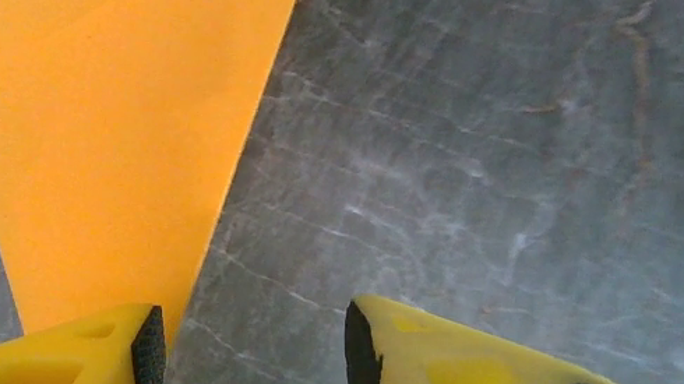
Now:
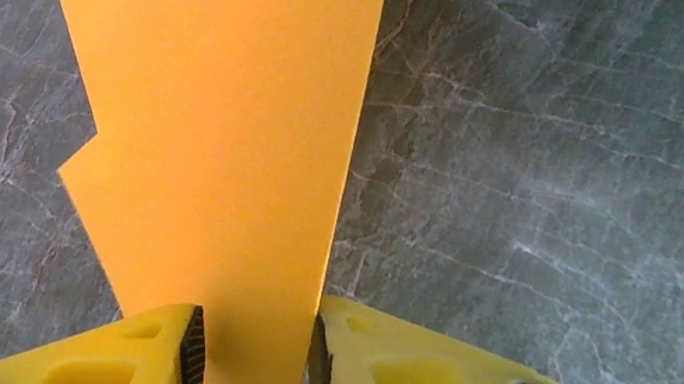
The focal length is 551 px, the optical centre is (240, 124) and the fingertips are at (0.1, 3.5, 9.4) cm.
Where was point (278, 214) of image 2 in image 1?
[176, 180]
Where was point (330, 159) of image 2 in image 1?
[230, 131]
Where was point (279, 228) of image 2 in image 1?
[177, 192]
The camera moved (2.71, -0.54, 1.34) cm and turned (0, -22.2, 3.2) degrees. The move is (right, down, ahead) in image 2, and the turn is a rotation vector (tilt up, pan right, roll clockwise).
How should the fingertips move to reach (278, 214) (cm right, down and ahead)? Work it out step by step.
Match in image 1: (176, 180)
Lens distortion: small
Corrected for the turn = (176, 180) rotated by (0, 22.2, -3.2) degrees = (397, 179)
Parallax in x = 397 − 278 = 119 px
Pixels from centre = 397 − 240 = 157 px
Depth = (focal length × move right − pixels from centre × move ahead) ÷ parallax = (551 × 2.71 − 157 × 1.34) ÷ 119 = (1493.21 − 210.38) ÷ 119 = 1282.83 ÷ 119 = 10.8 cm
Right of the camera = (x − centre x) × depth ÷ focal length = (278 − 240) × 10.8 ÷ 551 = 0.7 cm
Down from the camera = (y − centre y) × depth ÷ focal length = (214 − 124) × 10.8 ÷ 551 = 1.8 cm
From the fingertips = (right, down, depth) − fingertips = (0.7, 1.8, 10.8) − (0.1, 3.5, 9.4) = (0.6, -1.7, 1.4) cm
Would the fingertips close on that exact spot? no
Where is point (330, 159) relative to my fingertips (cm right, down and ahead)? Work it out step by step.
Match in image 1: (230, 131)
Lens distortion: small
Corrected for the turn = (230, 131) rotated by (0, 22.2, -3.2) degrees = (454, 126)
Parallax in x = 454 − 330 = 124 px
Pixels from centre = 454 − 240 = 214 px
Depth = (focal length × move right − pixels from centre × move ahead) ÷ parallax = (551 × 2.71 − 214 × 1.34) ÷ 124 = (1493.21 − 286.76) ÷ 124 = 1206.45 ÷ 124 = 9.7 cm
Right of the camera = (x − centre x) × depth ÷ focal length = (330 − 240) × 9.7 ÷ 551 = 1.6 cm
Down from the camera = (y − centre y) × depth ÷ focal length = (159 − 124) × 9.7 ÷ 551 = 0.6 cm
From the fingertips = (right, down, depth) − fingertips = (1.6, 0.6, 9.7) − (0.1, 3.5, 9.4) = (1.5, -2.9, 0.3) cm
Would the fingertips close on that exact spot? no
